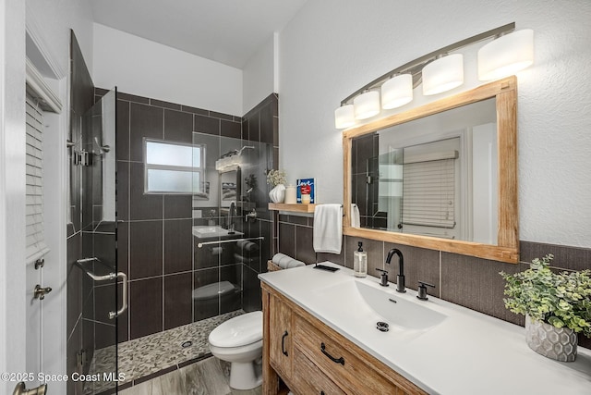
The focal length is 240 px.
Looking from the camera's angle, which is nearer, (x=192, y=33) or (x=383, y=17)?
(x=383, y=17)

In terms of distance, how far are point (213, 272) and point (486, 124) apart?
224cm

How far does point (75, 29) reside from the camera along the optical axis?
1577mm

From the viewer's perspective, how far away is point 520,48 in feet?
2.72

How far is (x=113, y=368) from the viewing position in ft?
4.65

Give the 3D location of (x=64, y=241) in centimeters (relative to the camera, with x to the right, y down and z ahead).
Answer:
(-122, 23, 127)

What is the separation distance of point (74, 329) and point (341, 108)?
2089 millimetres

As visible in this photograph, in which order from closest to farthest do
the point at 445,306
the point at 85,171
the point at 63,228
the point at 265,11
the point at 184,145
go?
the point at 445,306 < the point at 63,228 < the point at 85,171 < the point at 265,11 < the point at 184,145

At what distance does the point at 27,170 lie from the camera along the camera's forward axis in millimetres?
1027

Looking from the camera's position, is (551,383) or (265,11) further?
(265,11)

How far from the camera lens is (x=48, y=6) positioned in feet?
3.67

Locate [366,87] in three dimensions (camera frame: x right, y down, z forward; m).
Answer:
(0.41, -0.64, 1.41)

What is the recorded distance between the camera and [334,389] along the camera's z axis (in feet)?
3.05

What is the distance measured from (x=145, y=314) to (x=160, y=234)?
77cm

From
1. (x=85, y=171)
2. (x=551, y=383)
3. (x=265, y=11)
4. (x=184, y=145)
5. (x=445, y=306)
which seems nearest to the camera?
(x=551, y=383)

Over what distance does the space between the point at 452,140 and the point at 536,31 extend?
0.42 meters

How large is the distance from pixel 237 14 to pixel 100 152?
157 cm

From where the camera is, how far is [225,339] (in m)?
1.66

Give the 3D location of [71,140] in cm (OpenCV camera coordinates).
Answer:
(-134, -34, 145)

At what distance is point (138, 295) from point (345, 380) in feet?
7.43

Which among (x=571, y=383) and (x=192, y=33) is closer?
(x=571, y=383)

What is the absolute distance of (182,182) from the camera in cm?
245

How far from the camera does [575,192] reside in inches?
30.0
